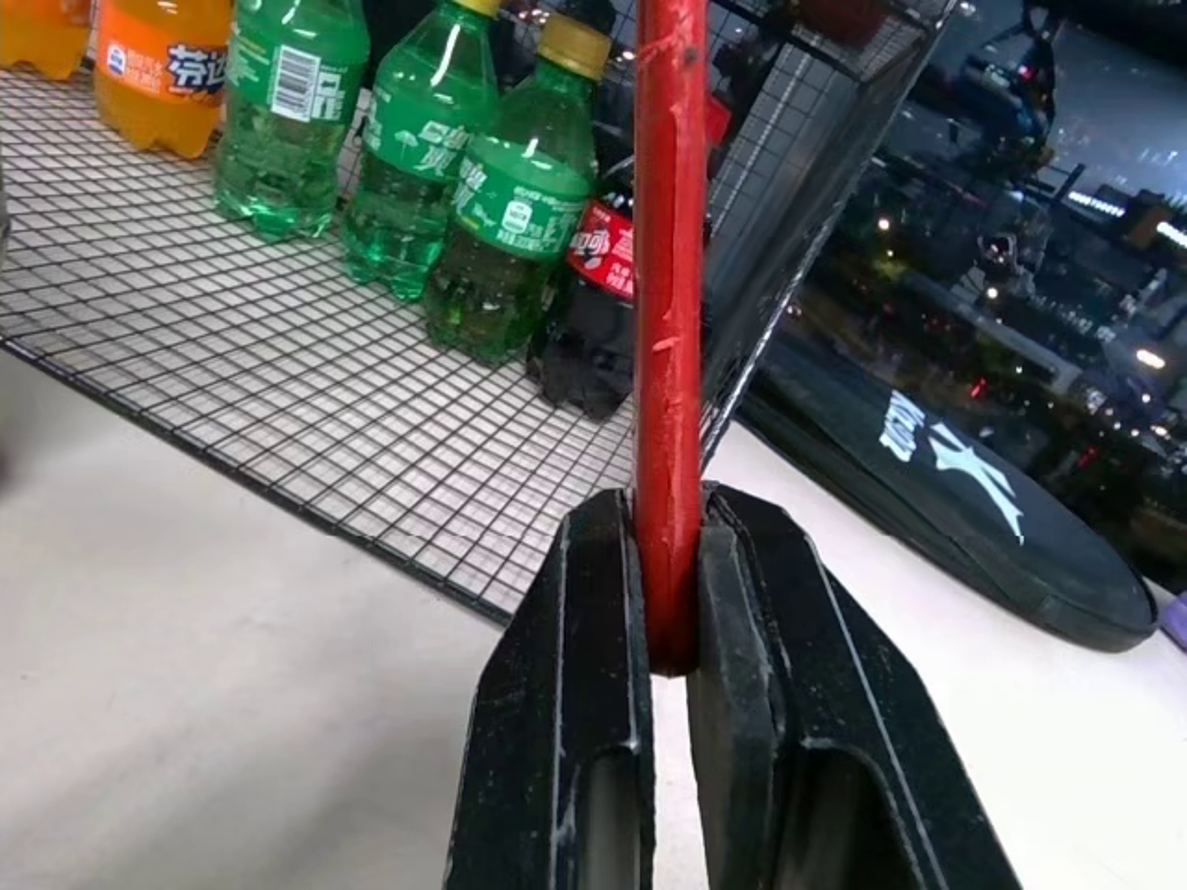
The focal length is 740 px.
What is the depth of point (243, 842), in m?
0.142
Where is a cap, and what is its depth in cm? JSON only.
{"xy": [570, 45], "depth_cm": 30.1}
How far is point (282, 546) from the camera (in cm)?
21.3
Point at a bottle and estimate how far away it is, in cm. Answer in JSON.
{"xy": [299, 50], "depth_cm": 32.2}
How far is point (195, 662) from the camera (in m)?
0.170
